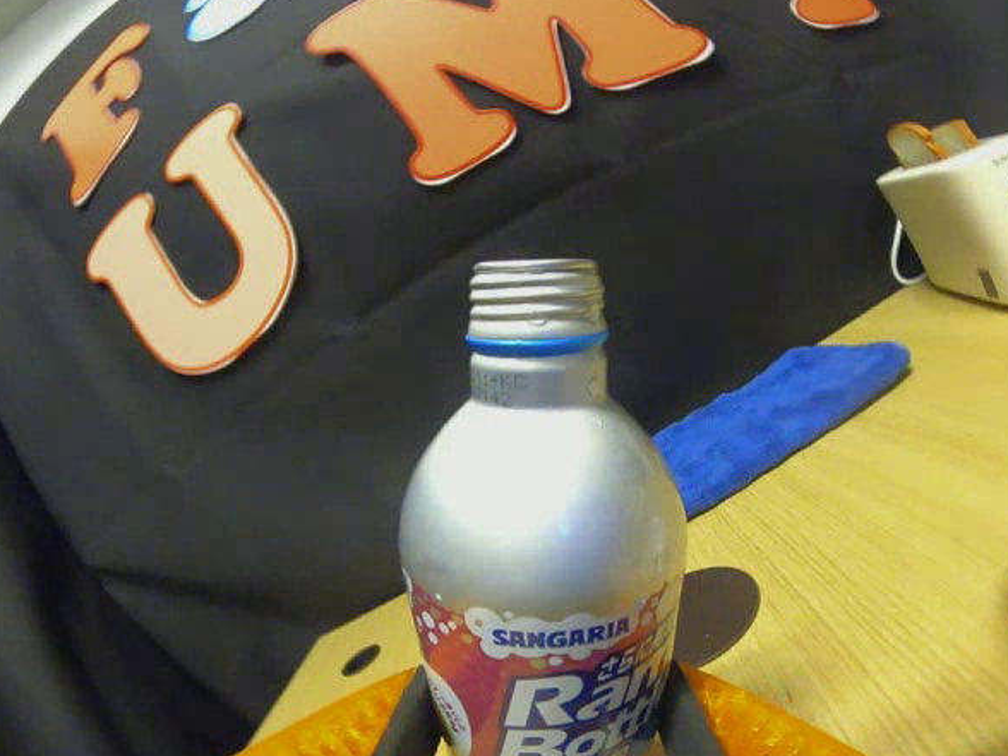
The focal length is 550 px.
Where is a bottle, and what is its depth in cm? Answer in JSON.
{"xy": [542, 508], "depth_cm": 8.9}
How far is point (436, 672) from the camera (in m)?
0.109
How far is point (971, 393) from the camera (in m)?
0.306
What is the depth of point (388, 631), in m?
0.551
